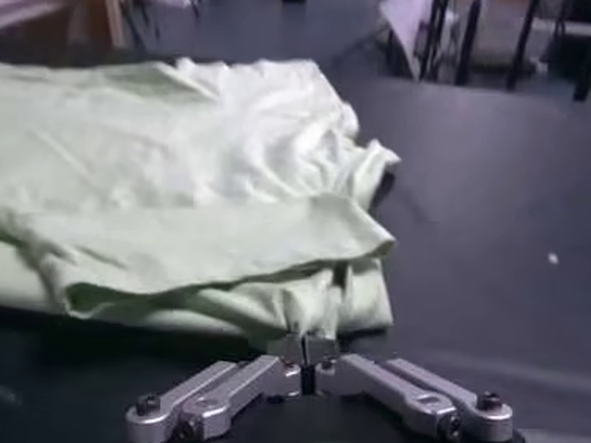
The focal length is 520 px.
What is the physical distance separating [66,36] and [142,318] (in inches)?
46.77

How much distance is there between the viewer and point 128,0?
13.883 ft

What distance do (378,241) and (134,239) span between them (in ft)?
0.443

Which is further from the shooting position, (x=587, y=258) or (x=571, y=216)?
(x=571, y=216)

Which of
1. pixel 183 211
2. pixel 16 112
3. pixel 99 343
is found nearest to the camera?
pixel 99 343

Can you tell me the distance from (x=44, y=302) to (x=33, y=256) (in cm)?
3.4

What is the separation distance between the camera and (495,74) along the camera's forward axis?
10.647ft

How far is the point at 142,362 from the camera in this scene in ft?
0.798

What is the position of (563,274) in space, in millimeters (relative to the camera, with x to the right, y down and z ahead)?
(162, 32, 317)

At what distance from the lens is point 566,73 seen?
11.093 feet

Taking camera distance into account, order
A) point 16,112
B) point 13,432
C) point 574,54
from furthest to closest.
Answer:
1. point 574,54
2. point 16,112
3. point 13,432

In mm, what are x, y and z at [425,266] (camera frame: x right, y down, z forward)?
(78, 27, 316)

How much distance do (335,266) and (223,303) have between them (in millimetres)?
63

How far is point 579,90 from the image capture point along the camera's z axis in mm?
2113

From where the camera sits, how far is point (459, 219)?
1.184 ft

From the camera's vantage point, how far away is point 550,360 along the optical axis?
0.258 metres

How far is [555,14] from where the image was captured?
3.602 metres

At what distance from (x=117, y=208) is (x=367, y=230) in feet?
0.515

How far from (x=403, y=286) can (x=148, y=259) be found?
142mm

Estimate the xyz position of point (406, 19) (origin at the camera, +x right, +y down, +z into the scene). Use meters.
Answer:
(0.647, -1.182, 3.057)

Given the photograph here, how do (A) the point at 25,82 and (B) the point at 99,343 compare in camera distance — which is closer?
(B) the point at 99,343

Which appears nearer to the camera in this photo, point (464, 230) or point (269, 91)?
point (464, 230)

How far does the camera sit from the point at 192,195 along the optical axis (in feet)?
1.139
